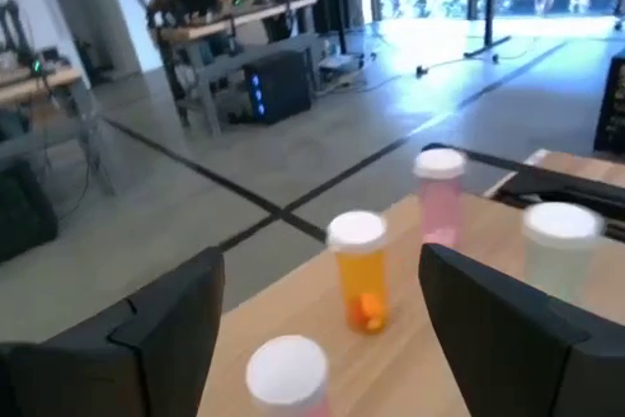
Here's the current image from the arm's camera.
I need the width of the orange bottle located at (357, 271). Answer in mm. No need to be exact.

To grasp the orange bottle located at (357, 271), the gripper must open about 23 millimeters.

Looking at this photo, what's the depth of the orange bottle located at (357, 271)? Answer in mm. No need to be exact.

From the lens, the orange bottle located at (357, 271) is about 194 millimeters away.

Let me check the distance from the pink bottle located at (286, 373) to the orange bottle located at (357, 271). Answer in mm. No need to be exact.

The real-world distance between the pink bottle located at (286, 373) and the orange bottle located at (357, 271) is approximately 76 millimeters.

